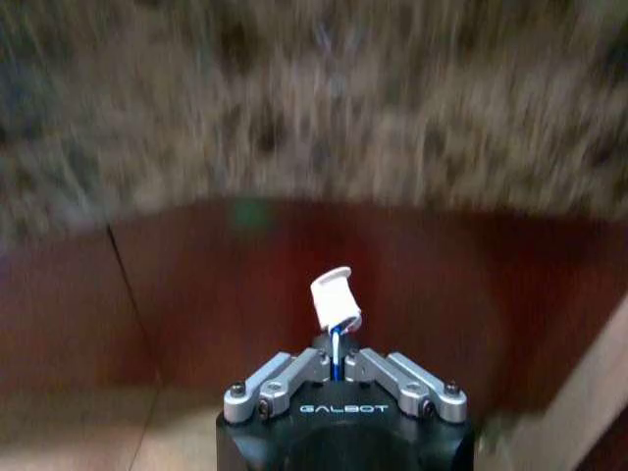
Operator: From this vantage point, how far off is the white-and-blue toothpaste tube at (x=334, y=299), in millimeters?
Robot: 209 millimeters
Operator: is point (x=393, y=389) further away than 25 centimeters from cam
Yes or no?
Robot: No
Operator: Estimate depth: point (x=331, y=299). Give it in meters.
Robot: 0.210 meters
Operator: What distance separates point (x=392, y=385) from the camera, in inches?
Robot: 5.2 inches
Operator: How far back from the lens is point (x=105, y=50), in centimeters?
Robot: 29.3 centimeters
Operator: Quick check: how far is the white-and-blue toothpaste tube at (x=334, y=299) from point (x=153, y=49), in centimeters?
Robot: 24.4 centimeters
